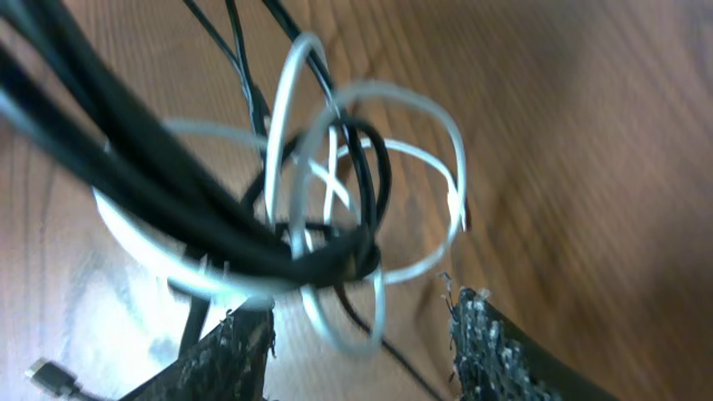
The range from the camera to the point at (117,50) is 31.1 centimeters.
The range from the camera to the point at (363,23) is 28.5 centimeters.
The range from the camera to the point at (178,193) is 7.2 centimeters.
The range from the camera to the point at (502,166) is 24.0 centimeters.
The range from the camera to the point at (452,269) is 22.6 centimeters.
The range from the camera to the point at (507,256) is 22.4 centimeters.
